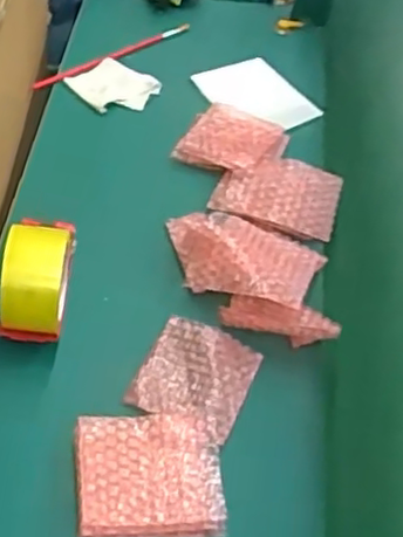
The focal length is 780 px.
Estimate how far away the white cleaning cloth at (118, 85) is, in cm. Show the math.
Opposite edges: (67, 77), (142, 110)
Actual size ≈ 10.8 cm
Size in pixels = √((142 − 67)² + (110 − 77)²) = 82 px
Distance = focal length × actual size / size in pixels = 780 × 10.8 / 82 = 102.7 cm
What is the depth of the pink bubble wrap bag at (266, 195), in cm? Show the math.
Opposite edges: (222, 175), (336, 213)
Actual size ≈ 13.5 cm
Size in pixels = √((336 − 222)² + (213 − 175)²) = 120 px
Distance = focal length × actual size / size in pixels = 780 × 13.5 / 120 = 87.8 cm
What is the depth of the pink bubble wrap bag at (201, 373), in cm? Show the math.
Opposite edges: (146, 356), (244, 400)
Actual size ≈ 10.3 cm
Size in pixels = √((244 − 146)² + (400 − 356)²) = 107 px
Distance = focal length × actual size / size in pixels = 780 × 10.3 / 107 = 75.1 cm
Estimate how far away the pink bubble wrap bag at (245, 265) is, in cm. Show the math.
Opposite edges: (169, 237), (326, 259)
Actual size ≈ 16.6 cm
Size in pixels = √((326 − 169)² + (259 − 237)²) = 159 px
Distance = focal length × actual size / size in pixels = 780 × 16.6 / 159 = 81.4 cm
